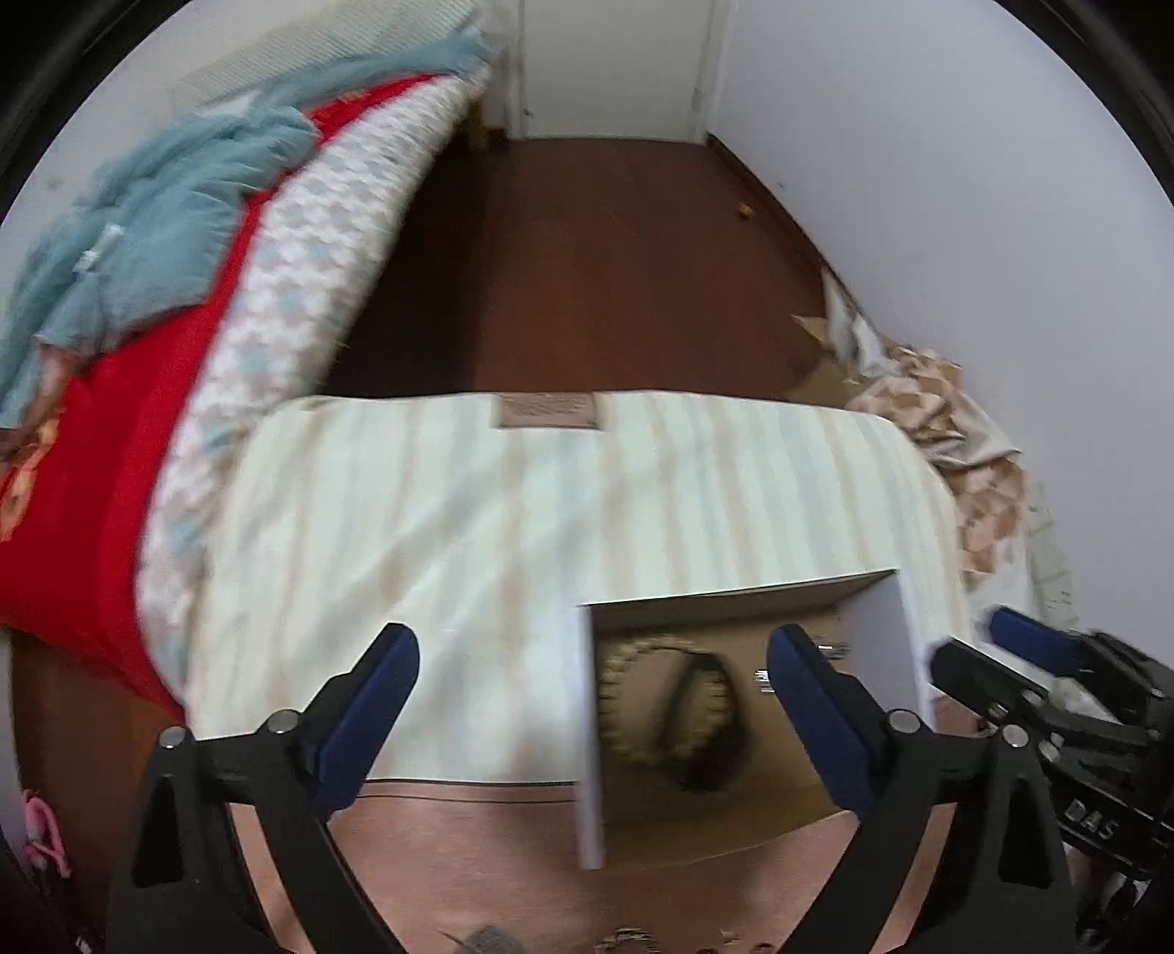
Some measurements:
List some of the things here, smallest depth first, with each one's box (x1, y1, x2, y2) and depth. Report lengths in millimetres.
- silver metal object: [888, 709, 922, 735]; 63 mm
- silver metal object: [266, 709, 300, 735]; 64 mm
- open cardboard box: [576, 569, 933, 868]; 206 mm
- black strap: [655, 649, 750, 792]; 214 mm
- striped cloth: [188, 393, 971, 782]; 271 mm

